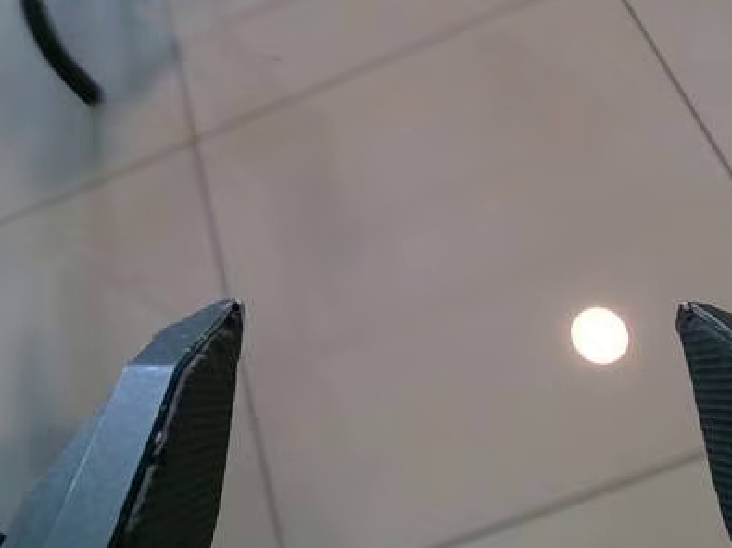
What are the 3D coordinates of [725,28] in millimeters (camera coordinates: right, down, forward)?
(412, -282, 826)

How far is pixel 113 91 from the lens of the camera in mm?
1040

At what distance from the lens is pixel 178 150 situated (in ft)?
3.172

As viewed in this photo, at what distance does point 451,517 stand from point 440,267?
257 mm

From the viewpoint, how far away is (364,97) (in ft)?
3.014

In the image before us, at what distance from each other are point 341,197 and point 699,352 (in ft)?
2.564

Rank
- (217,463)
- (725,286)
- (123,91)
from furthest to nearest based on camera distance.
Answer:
(123,91), (725,286), (217,463)

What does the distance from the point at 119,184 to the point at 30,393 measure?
0.899 feet

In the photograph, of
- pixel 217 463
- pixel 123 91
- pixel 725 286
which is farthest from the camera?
pixel 123 91

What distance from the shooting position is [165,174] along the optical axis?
958mm

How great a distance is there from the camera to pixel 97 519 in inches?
2.82

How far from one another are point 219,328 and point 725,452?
0.228 ft

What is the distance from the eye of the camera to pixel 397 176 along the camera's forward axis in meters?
0.867

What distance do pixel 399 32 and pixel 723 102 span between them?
15.65 inches

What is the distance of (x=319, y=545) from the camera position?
2.486 feet

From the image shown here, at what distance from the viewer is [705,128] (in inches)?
31.43

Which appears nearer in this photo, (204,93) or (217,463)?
(217,463)

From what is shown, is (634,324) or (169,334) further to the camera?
(634,324)

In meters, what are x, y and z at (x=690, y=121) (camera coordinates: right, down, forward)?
(0.355, -0.168, 0.799)

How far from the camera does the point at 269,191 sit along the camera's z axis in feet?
2.975

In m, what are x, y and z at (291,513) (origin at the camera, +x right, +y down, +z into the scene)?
(-0.074, 0.240, 0.774)

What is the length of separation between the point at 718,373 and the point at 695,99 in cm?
80.7

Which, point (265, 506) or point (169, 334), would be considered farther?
point (265, 506)
